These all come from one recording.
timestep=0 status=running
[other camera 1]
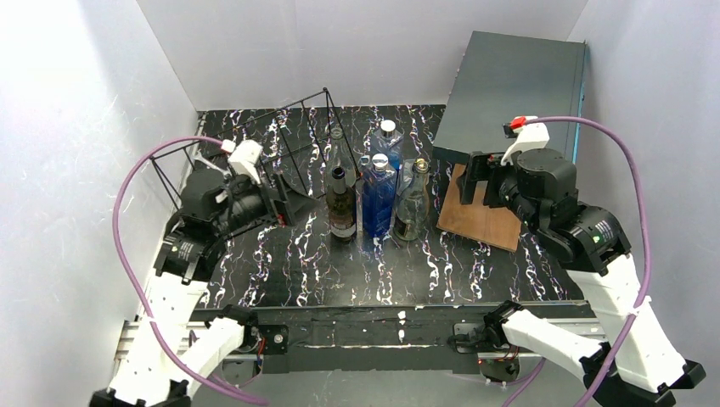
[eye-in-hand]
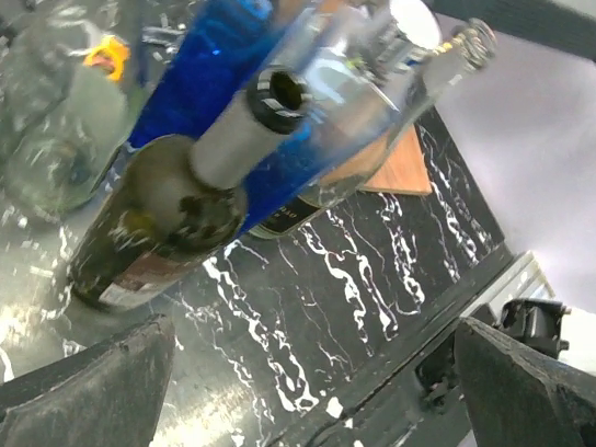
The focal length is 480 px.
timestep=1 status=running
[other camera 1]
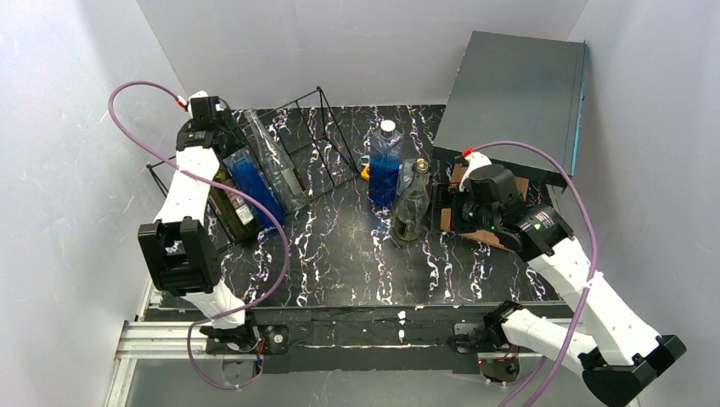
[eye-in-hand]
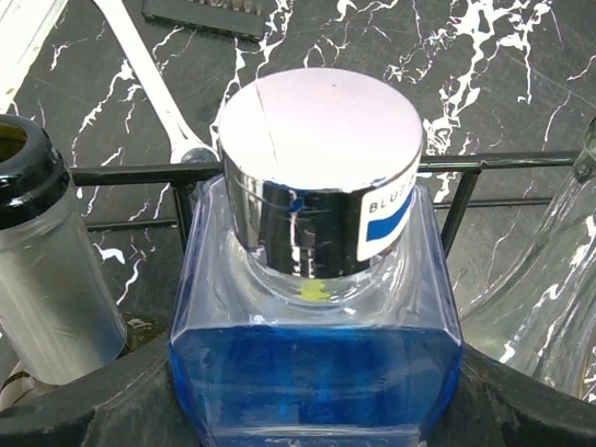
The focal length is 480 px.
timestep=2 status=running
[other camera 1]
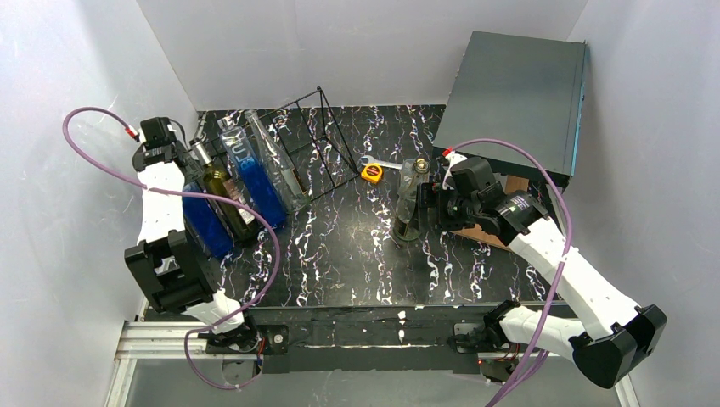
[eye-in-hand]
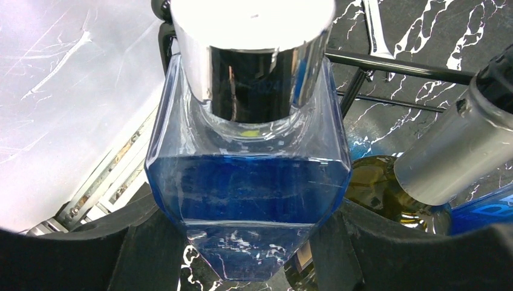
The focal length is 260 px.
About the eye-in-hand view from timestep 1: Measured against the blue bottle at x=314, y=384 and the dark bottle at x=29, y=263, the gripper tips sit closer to the blue bottle.
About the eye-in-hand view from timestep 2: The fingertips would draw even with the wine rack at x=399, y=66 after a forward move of 0.4 in.
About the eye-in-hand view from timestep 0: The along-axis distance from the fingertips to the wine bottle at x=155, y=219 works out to 4.0 in.
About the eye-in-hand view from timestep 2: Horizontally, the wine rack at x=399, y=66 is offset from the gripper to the right.
